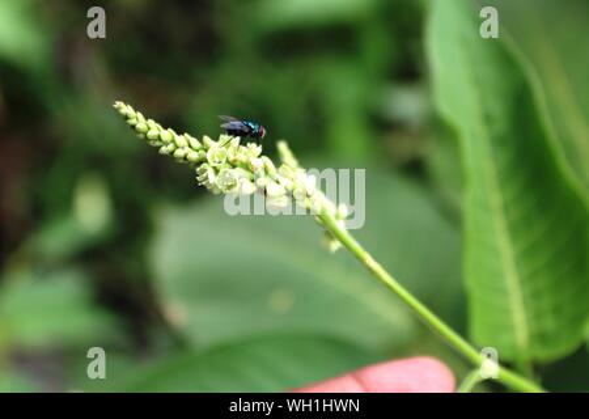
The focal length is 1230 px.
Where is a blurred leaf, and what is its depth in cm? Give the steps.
Pixel: (300, 271)
Endpoints: (156, 276), (457, 261)
Span in pixels = √((457 − 156)² + (276 − 261)²) = 301 px
Physical span ≈ 6.6 cm
Distance = focal length × physical span / span in pixels = 1230 × 6.6 / 301 = 27.0 cm
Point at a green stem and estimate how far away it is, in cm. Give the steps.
Pixel: (422, 308)
Endpoints: (320, 216), (537, 392)
Span in pixels = √((537 − 320)² + (392 − 216)²) = 279 px
Physical span ≈ 4.0 cm
Distance = focal length × physical span / span in pixels = 1230 × 4.0 / 279 = 17.6 cm
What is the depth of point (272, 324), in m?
0.265
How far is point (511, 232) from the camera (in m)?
0.209
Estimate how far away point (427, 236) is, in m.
0.271
